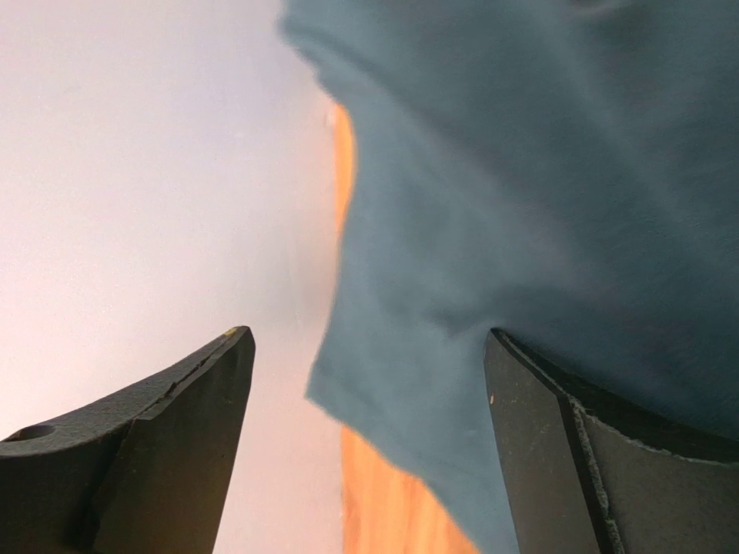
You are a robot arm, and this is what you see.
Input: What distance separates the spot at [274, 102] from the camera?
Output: about 26.9 cm
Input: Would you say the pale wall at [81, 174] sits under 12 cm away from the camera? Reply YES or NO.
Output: NO
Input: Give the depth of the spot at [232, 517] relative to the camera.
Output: about 37.0 cm
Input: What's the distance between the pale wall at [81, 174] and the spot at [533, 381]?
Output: about 24.2 cm
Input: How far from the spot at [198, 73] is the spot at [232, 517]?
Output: about 30.6 cm
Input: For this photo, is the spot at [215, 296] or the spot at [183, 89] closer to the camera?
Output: the spot at [183, 89]
